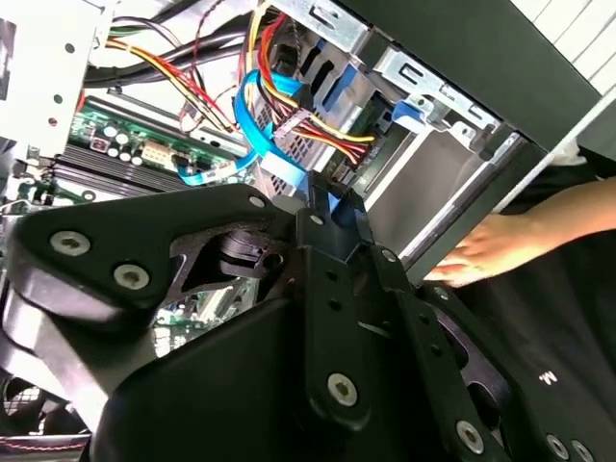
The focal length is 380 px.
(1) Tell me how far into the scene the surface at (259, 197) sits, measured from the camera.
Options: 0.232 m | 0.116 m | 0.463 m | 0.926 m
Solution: 0.116 m
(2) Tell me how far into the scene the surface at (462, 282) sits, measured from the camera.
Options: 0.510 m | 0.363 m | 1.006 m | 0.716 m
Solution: 0.510 m
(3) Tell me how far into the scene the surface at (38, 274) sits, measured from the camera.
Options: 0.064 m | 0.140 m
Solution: 0.064 m
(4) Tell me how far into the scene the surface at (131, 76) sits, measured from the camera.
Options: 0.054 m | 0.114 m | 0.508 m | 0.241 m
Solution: 0.241 m
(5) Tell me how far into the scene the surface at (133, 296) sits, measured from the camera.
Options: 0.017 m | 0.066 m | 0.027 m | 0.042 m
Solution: 0.066 m
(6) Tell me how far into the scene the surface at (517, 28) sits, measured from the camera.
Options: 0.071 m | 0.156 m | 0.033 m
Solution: 0.156 m
